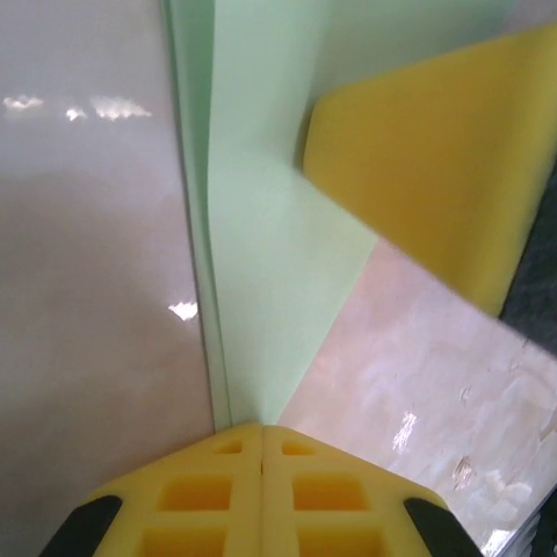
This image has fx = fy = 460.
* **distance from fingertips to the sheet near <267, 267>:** 4 centimetres
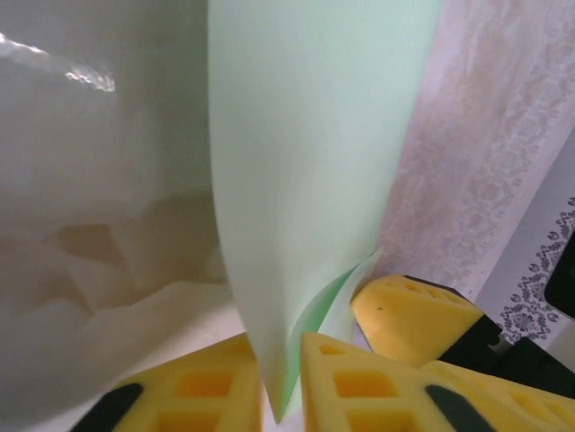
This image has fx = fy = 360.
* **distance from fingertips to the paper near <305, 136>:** 6 centimetres
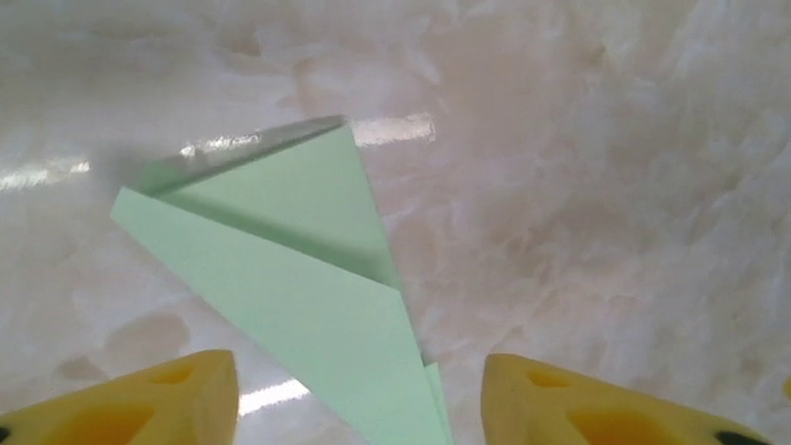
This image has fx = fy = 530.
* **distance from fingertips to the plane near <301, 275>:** 9 centimetres
